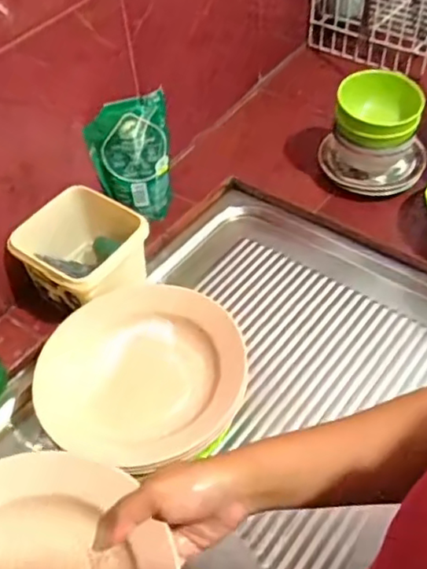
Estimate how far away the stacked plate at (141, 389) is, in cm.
67.6
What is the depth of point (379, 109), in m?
0.779
